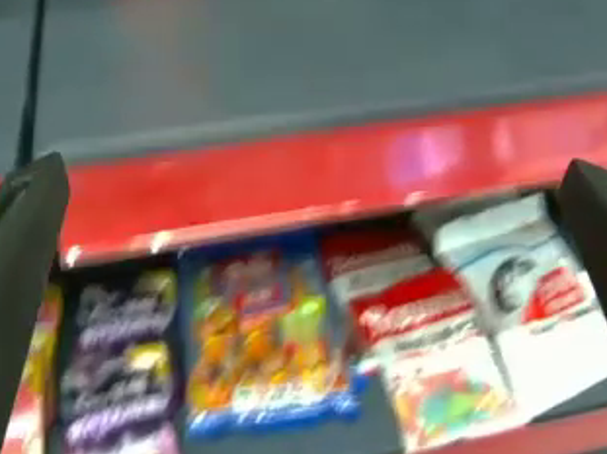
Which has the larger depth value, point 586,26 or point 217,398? Point 217,398 is farther.
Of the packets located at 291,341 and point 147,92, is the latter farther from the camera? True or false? false
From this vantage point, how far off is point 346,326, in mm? Roughly 670 millimeters.
